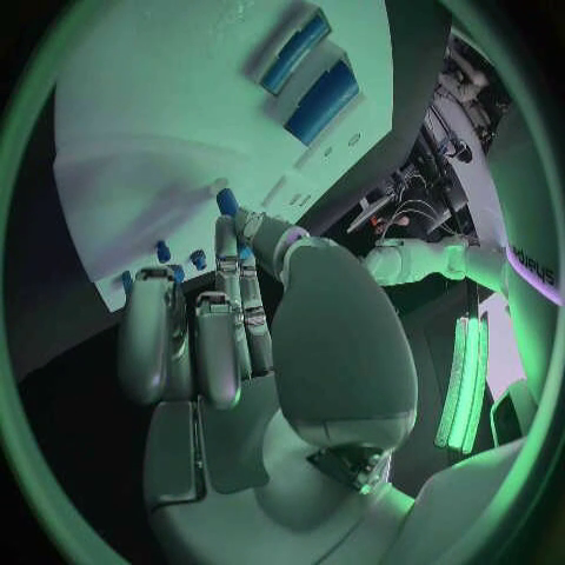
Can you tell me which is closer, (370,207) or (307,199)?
(307,199)

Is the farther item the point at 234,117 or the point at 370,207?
the point at 370,207

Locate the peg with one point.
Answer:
[225, 201]

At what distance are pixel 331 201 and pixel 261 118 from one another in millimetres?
346

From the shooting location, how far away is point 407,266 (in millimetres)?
340

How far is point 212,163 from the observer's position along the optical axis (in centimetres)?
11.1

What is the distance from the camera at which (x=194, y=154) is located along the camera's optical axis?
9.4 centimetres

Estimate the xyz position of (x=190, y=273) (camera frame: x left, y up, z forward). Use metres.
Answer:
(0.151, 0.012, 0.247)

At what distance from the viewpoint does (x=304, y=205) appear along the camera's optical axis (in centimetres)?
30.1

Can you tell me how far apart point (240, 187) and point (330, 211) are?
0.40 metres

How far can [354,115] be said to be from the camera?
0.13m

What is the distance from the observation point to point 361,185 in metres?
0.42

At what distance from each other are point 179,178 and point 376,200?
178.1 cm

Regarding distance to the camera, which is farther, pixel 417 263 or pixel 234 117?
pixel 417 263

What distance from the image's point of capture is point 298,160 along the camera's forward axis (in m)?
0.17

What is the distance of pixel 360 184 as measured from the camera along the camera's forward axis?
1.328 feet

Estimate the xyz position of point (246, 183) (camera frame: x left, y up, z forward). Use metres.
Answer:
(0.034, 0.087, 0.158)

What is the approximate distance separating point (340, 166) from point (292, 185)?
0.344ft
